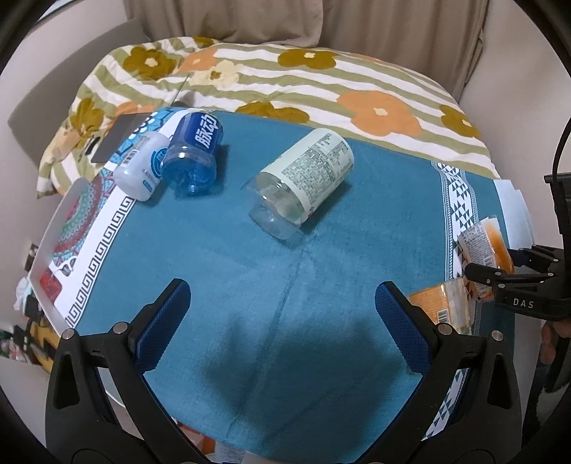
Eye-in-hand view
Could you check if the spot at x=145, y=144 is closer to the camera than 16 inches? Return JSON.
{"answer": true}
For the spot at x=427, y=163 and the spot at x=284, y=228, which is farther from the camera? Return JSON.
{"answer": "spot at x=427, y=163"}
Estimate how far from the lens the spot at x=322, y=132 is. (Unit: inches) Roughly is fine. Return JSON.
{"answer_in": 8}
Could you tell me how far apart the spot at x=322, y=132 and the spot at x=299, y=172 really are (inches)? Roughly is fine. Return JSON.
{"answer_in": 2}
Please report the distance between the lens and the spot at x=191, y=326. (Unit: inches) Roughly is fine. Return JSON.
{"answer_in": 7}
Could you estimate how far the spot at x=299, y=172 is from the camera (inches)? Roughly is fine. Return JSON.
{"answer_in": 7}
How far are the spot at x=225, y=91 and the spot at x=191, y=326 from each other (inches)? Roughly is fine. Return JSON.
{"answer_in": 32}
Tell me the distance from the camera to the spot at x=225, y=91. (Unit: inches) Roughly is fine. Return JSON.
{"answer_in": 28}
